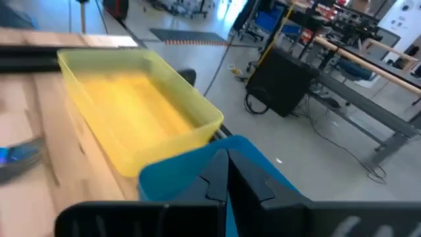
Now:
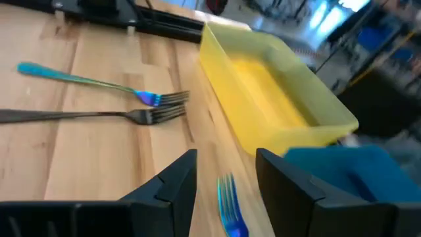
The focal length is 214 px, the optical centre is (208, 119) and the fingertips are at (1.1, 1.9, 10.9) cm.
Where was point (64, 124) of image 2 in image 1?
out of view
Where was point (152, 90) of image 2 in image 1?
[2, 142]
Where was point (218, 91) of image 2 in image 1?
[88, 121]
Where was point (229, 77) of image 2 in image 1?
[91, 107]
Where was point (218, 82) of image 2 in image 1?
[85, 112]
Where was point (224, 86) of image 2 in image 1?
[90, 116]
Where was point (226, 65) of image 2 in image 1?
[84, 96]
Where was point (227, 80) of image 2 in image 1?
[90, 110]
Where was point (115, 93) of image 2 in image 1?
out of view
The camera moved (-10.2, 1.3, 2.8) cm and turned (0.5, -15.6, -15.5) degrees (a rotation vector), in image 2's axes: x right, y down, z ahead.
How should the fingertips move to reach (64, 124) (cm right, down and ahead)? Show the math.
Match in image 1: out of view, so can't triangulate
Estimated depth ~ 22.1 cm
Right of the camera = (x - centre x) * depth / focal length = (64 - 208) * 22.1 / 214 = -14.9 cm
Down from the camera = (y - centre y) * depth / focal length = (124 - 119) * 22.1 / 214 = 0.5 cm
Offset = (right, down, depth) - fingertips = (-14.9, 0.5, 22.1) - (1.1, 1.9, 10.9) = (-16.0, -1.4, 11.2) cm
Between the fingers? no
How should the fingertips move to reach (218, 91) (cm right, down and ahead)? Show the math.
Match in image 1: (88, 121)
Lens distortion: small
With the camera's turn undone = (88, 121) rotated by (-0.5, 15.6, 15.5) degrees = (158, 101)
Parallax in x = 158 - 218 = -60 px
Pixels from centre = 158 - 208 = -50 px
Depth = (focal length * move right - pixels from centre * move ahead) / parallax = (214 * (-10.2) - (-50) * 2.8) / (-60) = (-2182.8 - (-140)) / (-60) = -2042.8 / (-60) = 34.0 cm
Right of the camera = (x - centre x) * depth / focal length = (218 - 208) * 34.0 / 214 = 1.6 cm
Down from the camera = (y - centre y) * depth / focal length = (91 - 119) * 34.0 / 214 = -4.4 cm
Offset = (right, down, depth) - fingertips = (1.6, -4.4, 34.0) - (1.1, 1.9, 10.9) = (0.5, -6.3, 23.1) cm
Between the fingers? no
